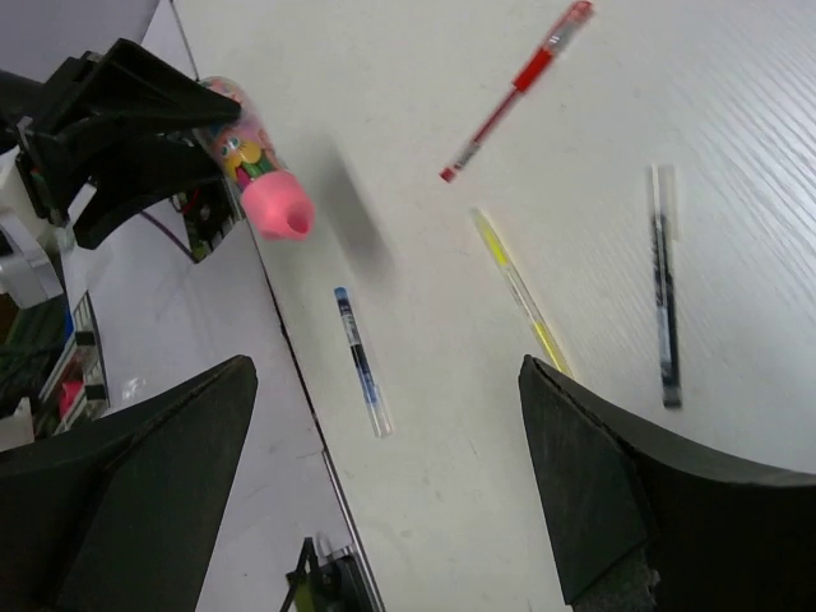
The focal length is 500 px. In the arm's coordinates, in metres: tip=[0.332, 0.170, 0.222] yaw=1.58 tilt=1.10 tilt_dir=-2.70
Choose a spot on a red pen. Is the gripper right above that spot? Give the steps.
Red pen: pixel (533, 66)
Where the gripper would land: (612, 357)
Offset right in the image: about -0.047 m
Offset up in the image: about 0.199 m
Image right, in the arm's axes = (cos(yaw), sin(yaw)) = (cos(1.58), sin(1.58)) = (-0.009, 1.000)
Image up, in the arm's axes = (-sin(yaw), cos(yaw)) = (-1.000, -0.009)
Move = offset right * image right + offset up * image up = -0.047 * (-0.009, 1.000) + 0.199 * (-1.000, -0.009) = (-0.199, -0.049) m
Target = tip + move = (0.332, 0.170) + (-0.199, -0.049) = (0.133, 0.121) m
Distance to move = sqrt((-0.199)^2 + (-0.049)^2) = 0.205 m
Lined up (within 0.02 m)? 0.205 >= 0.02, so no
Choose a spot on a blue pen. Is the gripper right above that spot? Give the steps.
Blue pen: pixel (372, 398)
Where the gripper would land: (612, 357)
Offset right in the image: about -0.205 m
Offset up in the image: about -0.041 m
Image right, in the arm's axes = (cos(yaw), sin(yaw)) = (cos(1.58), sin(1.58)) = (-0.009, 1.000)
Image up, in the arm's axes = (-sin(yaw), cos(yaw)) = (-1.000, -0.009)
Move = offset right * image right + offset up * image up = -0.205 * (-0.009, 1.000) + (-0.041) * (-1.000, -0.009) = (0.043, -0.205) m
Target = tip + move = (0.332, 0.170) + (0.043, -0.205) = (0.375, -0.035) m
Distance to move = sqrt(0.043^2 + (-0.205)^2) = 0.209 m
Lined up (within 0.02 m)? 0.209 >= 0.02, so no
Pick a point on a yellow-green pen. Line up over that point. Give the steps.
Yellow-green pen: pixel (488, 235)
Where the gripper would land: (612, 357)
Offset right in the image: about -0.088 m
Offset up in the image: about 0.088 m
Image right, in the arm's axes = (cos(yaw), sin(yaw)) = (cos(1.58), sin(1.58)) = (-0.009, 1.000)
Image up, in the arm's axes = (-sin(yaw), cos(yaw)) = (-1.000, -0.009)
Move = offset right * image right + offset up * image up = -0.088 * (-0.009, 1.000) + 0.088 * (-1.000, -0.009) = (-0.087, -0.089) m
Target = tip + move = (0.332, 0.170) + (-0.087, -0.089) = (0.245, 0.081) m
Distance to move = sqrt((-0.087)^2 + (-0.089)^2) = 0.124 m
Lined up before moving (within 0.02 m)? 0.124 >= 0.02, so no
